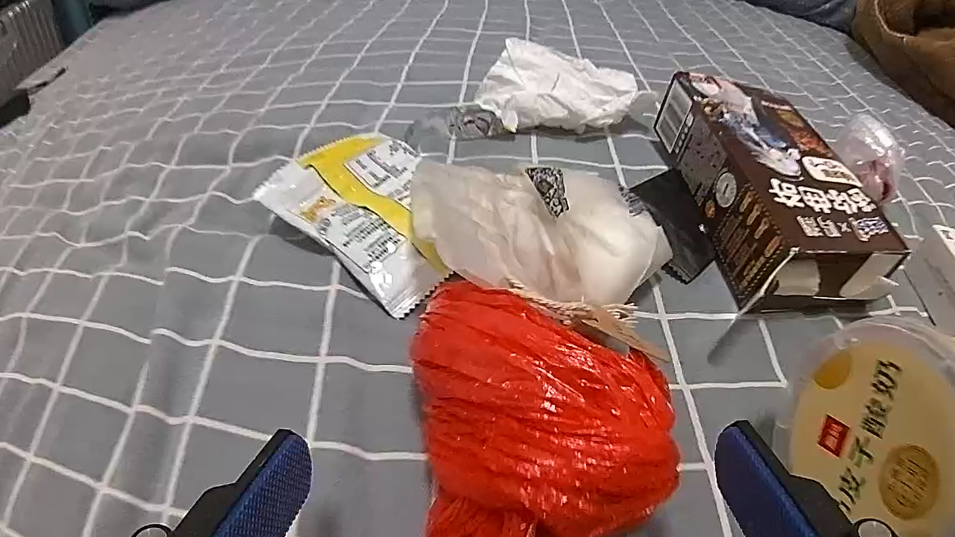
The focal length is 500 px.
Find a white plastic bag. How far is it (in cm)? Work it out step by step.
Pixel: (541, 228)
Opposite edges: (411, 179), (652, 274)
Size in the image = sqrt((652 - 411)^2 + (274 - 179)^2) = 259 px
Actual size ≈ 10.6 cm
Distance = focal length * actual size / size in the image = 500 * 10.6 / 259 = 20.5 cm
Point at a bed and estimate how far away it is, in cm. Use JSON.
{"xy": [108, 219], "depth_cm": 23.6}
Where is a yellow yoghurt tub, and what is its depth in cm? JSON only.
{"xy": [917, 432], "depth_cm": 10.4}
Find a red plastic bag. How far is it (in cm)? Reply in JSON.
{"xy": [541, 440], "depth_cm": 12.3}
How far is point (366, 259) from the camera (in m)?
0.21
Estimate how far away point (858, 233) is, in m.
0.20
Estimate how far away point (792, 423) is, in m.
0.15
